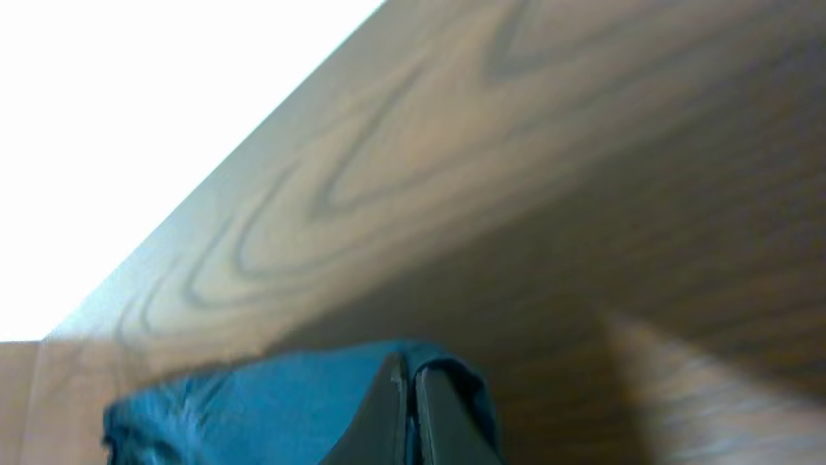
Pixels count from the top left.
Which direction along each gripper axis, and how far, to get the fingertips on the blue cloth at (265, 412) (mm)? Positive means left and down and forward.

+83, +123, +102

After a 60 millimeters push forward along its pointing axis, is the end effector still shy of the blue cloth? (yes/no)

yes

